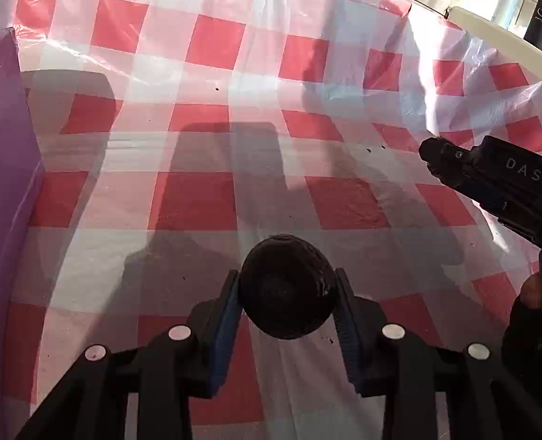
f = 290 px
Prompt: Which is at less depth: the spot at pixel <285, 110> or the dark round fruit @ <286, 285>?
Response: That would be the dark round fruit @ <286, 285>.

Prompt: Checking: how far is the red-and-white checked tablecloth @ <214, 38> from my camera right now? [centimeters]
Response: That's 25.8 centimeters.

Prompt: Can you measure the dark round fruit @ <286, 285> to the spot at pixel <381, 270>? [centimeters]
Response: 9.9 centimeters

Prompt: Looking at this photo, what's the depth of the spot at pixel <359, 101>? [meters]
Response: Somewhere near 0.336 meters.

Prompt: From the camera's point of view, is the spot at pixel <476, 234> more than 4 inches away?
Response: Yep

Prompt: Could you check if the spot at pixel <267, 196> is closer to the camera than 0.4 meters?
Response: Yep

